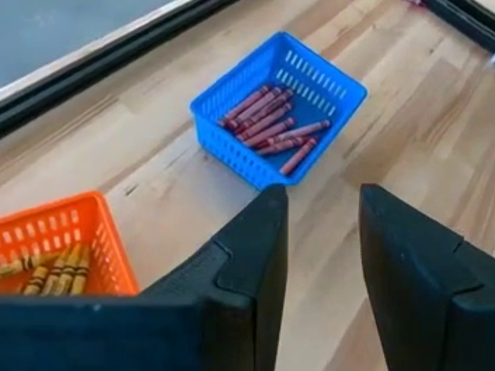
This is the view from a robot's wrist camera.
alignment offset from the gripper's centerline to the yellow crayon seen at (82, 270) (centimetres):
left: 15.7, down: 15.1
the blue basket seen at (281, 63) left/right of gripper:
left
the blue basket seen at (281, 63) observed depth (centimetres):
49.4
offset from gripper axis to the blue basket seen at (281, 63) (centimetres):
left: 1.7, down: 4.7
